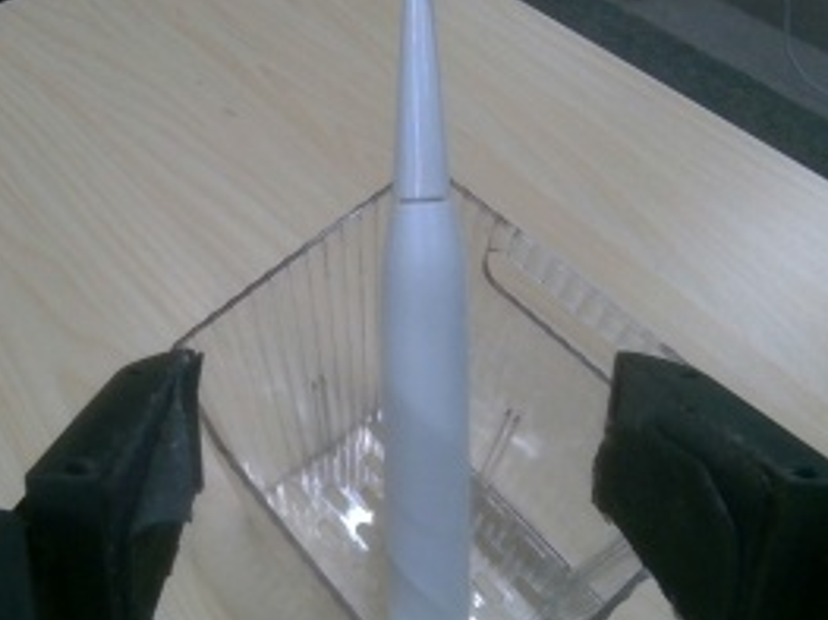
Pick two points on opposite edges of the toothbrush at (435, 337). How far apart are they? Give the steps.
Actual span ≈ 2.3 cm
Endpoints: (381, 339), (466, 337)
Span in the image = sqrt((466 - 381)^2 + (339 - 337)^2) = 85 px
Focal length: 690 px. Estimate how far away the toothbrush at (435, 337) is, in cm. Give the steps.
Depth = focal length * actual span / span in the image = 690 * 2.3 / 85 = 18.7 cm
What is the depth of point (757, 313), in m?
0.304
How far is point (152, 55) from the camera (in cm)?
40.9
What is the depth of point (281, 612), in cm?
23.8
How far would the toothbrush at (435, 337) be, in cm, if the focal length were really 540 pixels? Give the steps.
Depth = focal length * actual span / span in the image = 540 * 2.3 / 85 = 14.6 cm
